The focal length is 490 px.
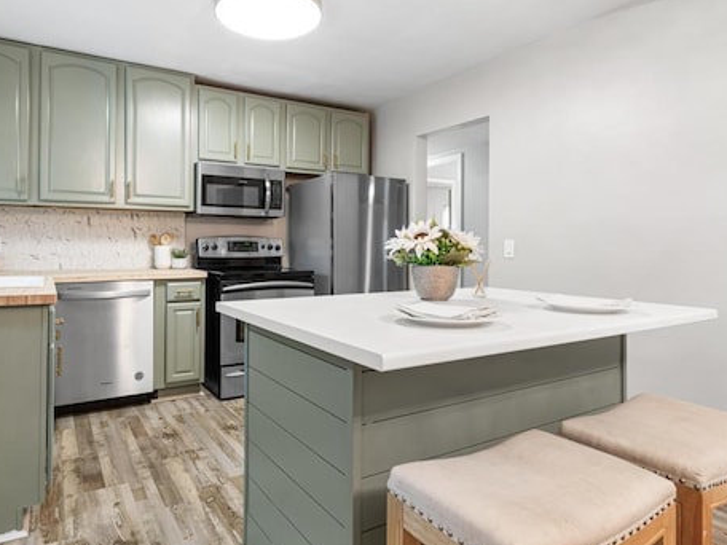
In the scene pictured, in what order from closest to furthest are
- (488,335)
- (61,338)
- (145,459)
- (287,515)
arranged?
(488,335) < (287,515) < (145,459) < (61,338)

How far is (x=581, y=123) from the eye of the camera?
2970 millimetres

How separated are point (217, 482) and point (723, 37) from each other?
10.3ft

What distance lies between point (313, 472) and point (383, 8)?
8.02ft

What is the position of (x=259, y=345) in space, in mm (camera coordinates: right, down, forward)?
(-321, 218, 1455)

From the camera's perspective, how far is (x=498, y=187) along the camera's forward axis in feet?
11.3

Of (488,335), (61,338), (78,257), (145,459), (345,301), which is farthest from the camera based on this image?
(78,257)

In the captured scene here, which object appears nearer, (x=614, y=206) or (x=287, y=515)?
(x=287, y=515)

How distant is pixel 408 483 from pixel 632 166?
2.43 meters

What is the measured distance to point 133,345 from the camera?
316 centimetres

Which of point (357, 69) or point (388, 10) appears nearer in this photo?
point (388, 10)

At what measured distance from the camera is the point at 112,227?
3565 millimetres

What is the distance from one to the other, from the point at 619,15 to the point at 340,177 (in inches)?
78.7

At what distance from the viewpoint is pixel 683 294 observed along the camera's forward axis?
2599 millimetres

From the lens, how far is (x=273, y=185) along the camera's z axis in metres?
3.95

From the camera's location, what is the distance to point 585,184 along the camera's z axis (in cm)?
296

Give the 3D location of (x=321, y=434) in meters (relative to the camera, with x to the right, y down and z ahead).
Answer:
(-0.11, 0.38, 1.17)

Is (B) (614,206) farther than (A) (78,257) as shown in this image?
No

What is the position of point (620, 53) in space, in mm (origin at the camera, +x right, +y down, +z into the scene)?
(1384, -1200, 2789)

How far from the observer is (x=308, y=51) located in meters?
3.20

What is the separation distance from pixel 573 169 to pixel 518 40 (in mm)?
908

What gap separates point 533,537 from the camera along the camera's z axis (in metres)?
0.82

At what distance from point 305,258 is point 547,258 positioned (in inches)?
74.9
